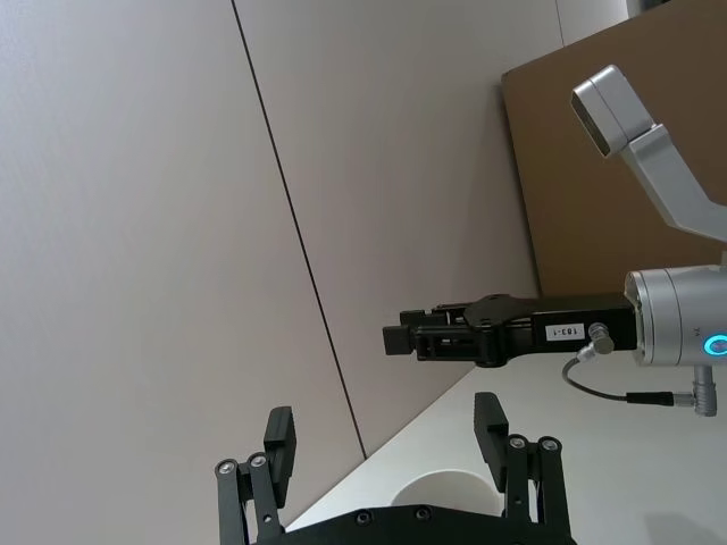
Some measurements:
How far into the scene is the spot at 5,351, counting from the camera in mm? Number only.

339

Camera distance of the spot at 42,224 in mm? Number only.

361

The spot at 661,48 — depth in mm? Number only.

690

Which object, the spot at 115,246 or the spot at 264,220, has more distance to the camera?

spot at 264,220

Any idea how far the spot at 419,200 is from the spot at 395,194 in mm? Number only.

56

From this vantage point, how far off is the spot at 395,194 in mm? Number only.

670

So how far away from us is the spot at 419,200 in this picture in mm? Number only.

709

Judging from the image, how far is the spot at 115,246 from the spot at 661,48 in mm? Number only.

812

